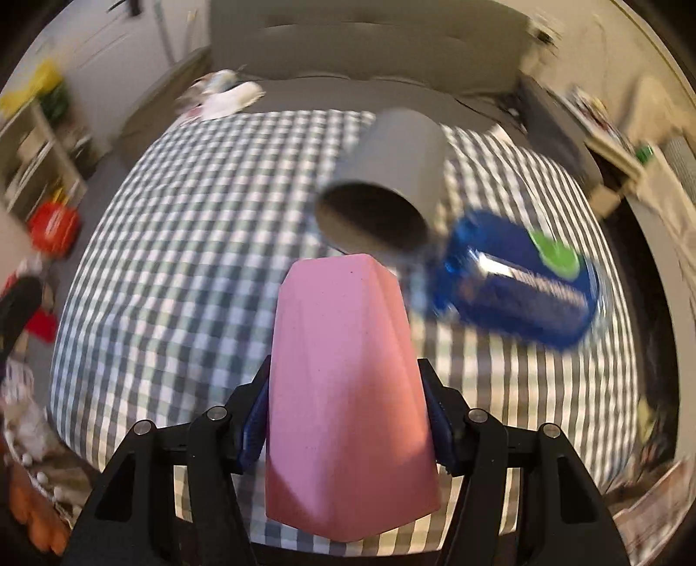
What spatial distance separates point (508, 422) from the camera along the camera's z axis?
13.5 cm

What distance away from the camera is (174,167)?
0.727ft

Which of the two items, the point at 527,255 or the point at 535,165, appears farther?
the point at 535,165

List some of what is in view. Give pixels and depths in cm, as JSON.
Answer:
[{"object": "pink faceted cup", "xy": [349, 392], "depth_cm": 7.7}, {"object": "blue packet", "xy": [521, 279], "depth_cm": 10.8}, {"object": "grey cup", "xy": [388, 174], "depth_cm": 12.1}, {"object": "checked tablecloth", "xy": [182, 227], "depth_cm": 18.8}]

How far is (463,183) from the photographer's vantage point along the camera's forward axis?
21.4cm

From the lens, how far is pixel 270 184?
207 mm

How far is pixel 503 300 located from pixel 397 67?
0.970m

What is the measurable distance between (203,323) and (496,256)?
17.2cm

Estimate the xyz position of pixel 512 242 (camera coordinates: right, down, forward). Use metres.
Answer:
(0.081, -0.025, 0.113)

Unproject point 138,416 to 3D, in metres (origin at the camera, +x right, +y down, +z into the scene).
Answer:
(-0.141, 0.083, 0.125)

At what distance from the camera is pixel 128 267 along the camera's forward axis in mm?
171

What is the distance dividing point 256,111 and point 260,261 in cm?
69.4

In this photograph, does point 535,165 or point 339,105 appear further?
point 339,105

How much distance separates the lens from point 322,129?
24.2cm

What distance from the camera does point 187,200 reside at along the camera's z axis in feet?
0.657

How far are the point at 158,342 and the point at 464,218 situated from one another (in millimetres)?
204

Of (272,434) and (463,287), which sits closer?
(272,434)

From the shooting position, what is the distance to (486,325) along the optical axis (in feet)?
0.414
